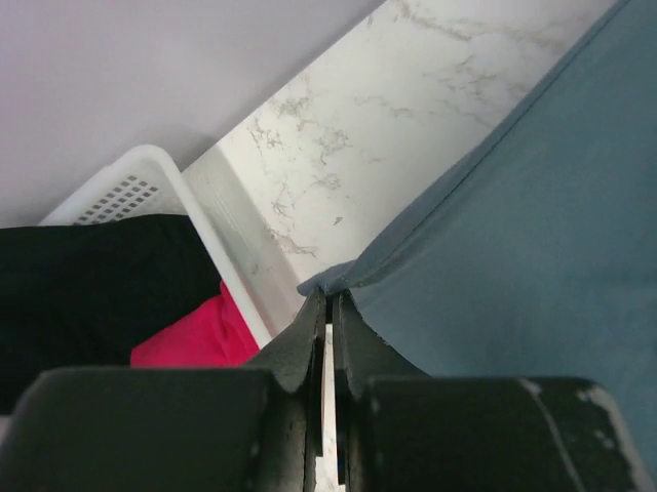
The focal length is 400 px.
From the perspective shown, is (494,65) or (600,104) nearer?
(600,104)

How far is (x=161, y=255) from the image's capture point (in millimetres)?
429

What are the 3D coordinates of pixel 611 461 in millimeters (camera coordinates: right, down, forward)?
(21, 16, 30)

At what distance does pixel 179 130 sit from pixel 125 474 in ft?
1.535

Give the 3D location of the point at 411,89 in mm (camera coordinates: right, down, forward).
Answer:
(81, -167, 424)

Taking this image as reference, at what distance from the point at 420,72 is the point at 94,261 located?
0.398 m

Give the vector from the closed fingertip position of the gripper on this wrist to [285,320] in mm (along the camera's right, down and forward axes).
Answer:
(-51, 61, 292)

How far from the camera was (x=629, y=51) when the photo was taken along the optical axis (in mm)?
216

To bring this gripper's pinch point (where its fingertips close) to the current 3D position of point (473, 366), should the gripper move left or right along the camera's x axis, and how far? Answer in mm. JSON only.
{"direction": "right", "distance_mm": 76}

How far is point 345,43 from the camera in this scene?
45.0 cm

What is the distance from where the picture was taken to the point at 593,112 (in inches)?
8.38

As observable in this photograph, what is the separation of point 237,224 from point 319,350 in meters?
0.397

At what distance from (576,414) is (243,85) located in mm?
466

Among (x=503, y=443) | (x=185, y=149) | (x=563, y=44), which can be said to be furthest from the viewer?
(x=185, y=149)

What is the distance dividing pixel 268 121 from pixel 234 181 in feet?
0.267

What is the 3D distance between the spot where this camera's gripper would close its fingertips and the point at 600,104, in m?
0.184

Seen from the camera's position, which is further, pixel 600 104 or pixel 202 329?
pixel 202 329

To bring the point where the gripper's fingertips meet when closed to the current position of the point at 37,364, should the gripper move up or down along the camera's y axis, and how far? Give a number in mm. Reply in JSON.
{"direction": "down", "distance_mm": 100}

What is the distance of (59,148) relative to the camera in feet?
1.236

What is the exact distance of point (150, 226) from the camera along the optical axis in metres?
0.431

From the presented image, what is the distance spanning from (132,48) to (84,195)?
6.30 inches

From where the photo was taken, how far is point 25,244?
15.51 inches

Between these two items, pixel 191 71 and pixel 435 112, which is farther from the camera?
pixel 435 112

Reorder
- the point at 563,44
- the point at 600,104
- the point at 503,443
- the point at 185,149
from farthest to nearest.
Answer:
the point at 185,149, the point at 563,44, the point at 600,104, the point at 503,443

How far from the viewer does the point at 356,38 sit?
1.466ft

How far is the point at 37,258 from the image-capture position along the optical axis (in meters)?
0.401

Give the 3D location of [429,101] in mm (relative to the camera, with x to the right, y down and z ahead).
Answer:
(99, -152, 417)
